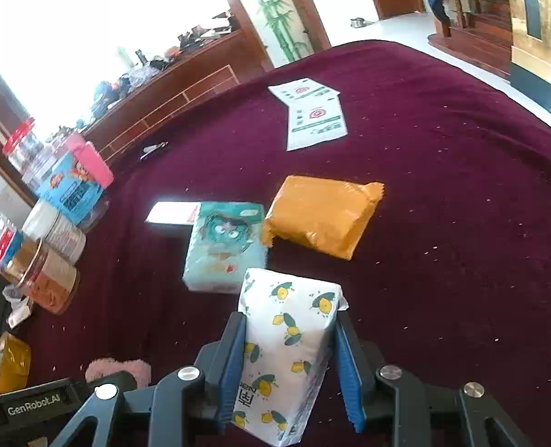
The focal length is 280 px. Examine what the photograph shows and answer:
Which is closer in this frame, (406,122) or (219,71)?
(406,122)

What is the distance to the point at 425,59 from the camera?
33.5 cm

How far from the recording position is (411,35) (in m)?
2.435

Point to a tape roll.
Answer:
[9, 363]

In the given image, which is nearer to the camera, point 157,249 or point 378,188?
point 378,188

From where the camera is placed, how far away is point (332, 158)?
0.260 meters

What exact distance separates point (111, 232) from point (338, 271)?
337 millimetres

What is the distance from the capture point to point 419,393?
2.45 inches

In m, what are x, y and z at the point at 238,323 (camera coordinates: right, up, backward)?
(-0.016, -0.041, -0.109)

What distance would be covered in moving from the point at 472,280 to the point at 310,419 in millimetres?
123

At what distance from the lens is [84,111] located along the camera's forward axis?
1.036 metres

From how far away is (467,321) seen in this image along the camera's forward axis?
0.397 ft

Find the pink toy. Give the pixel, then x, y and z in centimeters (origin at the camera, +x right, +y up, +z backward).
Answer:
[138, 372], at (-10.4, -10.8, -17.1)

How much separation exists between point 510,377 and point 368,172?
0.188 meters

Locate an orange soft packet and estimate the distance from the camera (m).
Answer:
[323,219], 0.184 m

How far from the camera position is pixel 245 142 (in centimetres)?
35.5

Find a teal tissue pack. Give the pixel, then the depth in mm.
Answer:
(224, 253), 195 mm

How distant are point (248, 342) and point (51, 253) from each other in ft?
1.146

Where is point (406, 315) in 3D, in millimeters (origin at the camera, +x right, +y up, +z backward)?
(74, -51, -141)

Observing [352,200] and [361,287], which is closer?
[361,287]

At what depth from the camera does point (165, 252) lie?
271 millimetres
